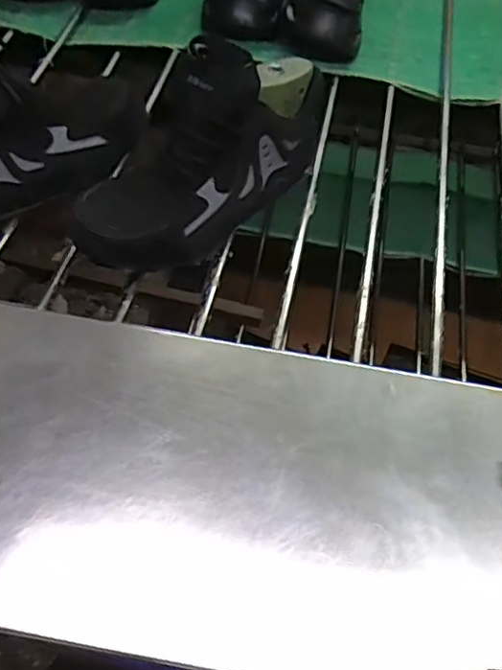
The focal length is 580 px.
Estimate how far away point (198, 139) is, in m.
0.47
